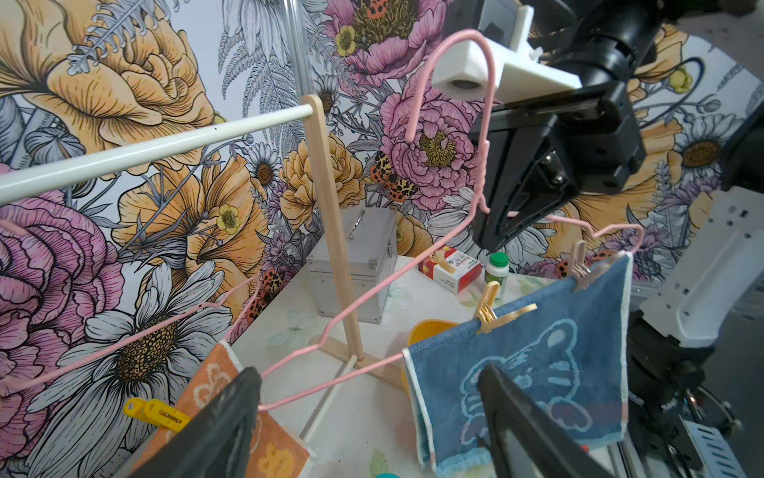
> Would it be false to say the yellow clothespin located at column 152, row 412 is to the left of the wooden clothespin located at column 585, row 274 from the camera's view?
No.
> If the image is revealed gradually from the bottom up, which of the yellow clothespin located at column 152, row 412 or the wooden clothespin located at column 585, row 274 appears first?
The yellow clothespin.
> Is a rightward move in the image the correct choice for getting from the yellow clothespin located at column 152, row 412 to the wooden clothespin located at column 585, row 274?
Yes.
